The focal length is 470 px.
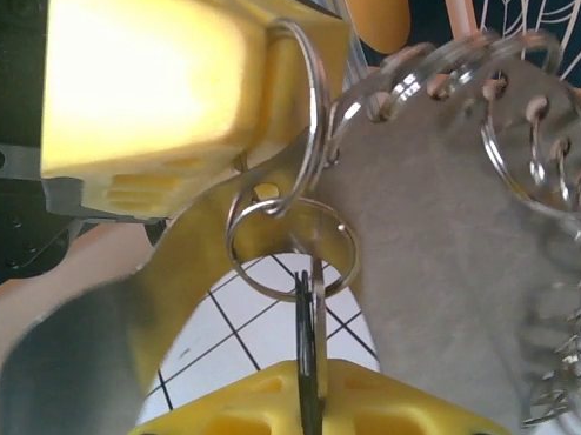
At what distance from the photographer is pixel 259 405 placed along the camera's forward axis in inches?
2.85

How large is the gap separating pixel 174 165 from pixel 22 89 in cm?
7.6

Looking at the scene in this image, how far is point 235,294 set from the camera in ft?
2.04

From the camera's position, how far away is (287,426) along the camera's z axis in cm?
6.6

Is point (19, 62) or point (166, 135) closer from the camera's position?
point (166, 135)

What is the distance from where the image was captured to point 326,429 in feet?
0.21

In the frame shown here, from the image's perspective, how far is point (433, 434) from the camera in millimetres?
65

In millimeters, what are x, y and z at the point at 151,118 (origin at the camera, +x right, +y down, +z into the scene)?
(-18, -13, 61)

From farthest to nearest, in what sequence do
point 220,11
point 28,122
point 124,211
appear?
point 28,122 > point 124,211 > point 220,11

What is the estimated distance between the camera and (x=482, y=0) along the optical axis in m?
0.51

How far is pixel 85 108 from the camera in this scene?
6.5 centimetres

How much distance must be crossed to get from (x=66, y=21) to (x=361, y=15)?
28.82 inches

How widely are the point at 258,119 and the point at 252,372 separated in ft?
1.57

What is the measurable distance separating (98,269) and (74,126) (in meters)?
0.72

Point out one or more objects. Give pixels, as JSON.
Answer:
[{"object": "thin dark key", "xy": [305, 323]}, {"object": "small silver ring", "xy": [282, 247]}]

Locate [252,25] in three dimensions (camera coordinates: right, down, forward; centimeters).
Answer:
(-0.5, -2.3, 5.6)

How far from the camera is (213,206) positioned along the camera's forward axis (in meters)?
0.09

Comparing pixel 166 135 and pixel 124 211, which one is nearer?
pixel 166 135
